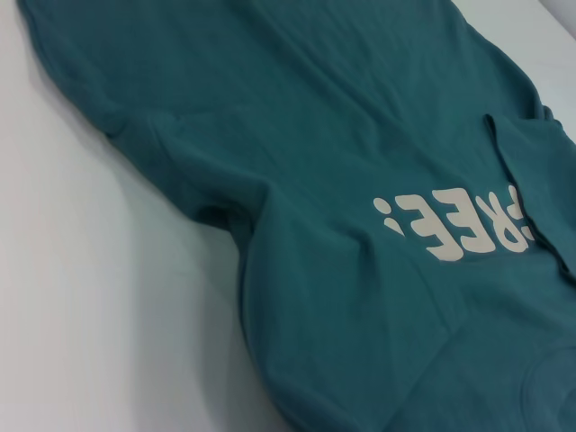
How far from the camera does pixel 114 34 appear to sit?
0.331 m

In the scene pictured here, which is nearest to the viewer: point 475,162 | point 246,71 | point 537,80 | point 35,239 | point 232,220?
point 35,239

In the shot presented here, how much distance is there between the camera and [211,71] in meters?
0.352

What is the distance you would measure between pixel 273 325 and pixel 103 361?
0.218ft

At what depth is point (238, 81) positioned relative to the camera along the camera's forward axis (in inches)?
14.18

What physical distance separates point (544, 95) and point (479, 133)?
21.0cm

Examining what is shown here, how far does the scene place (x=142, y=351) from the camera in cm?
21.9

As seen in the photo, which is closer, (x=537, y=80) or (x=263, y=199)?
(x=263, y=199)

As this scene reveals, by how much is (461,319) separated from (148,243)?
0.173 metres

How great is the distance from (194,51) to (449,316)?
0.227m

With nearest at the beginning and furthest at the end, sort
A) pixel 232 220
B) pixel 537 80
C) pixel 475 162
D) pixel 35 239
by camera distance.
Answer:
1. pixel 35 239
2. pixel 232 220
3. pixel 475 162
4. pixel 537 80

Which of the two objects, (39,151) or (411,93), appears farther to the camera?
(411,93)

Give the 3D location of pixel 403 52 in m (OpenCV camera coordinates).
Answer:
(0.113, -0.156, 0.515)

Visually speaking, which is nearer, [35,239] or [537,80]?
[35,239]

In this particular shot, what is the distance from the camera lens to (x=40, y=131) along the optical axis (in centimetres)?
26.4

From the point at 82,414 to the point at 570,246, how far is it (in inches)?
14.96

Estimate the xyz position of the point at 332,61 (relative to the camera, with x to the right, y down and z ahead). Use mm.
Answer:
(40, -126, 436)

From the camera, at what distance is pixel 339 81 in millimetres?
423

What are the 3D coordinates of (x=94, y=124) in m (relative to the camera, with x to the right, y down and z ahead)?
(-0.094, -0.048, 0.278)

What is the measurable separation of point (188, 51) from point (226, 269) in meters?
0.164

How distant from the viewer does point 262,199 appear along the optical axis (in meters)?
0.248

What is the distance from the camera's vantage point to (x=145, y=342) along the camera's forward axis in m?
0.222

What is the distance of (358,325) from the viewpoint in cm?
25.4
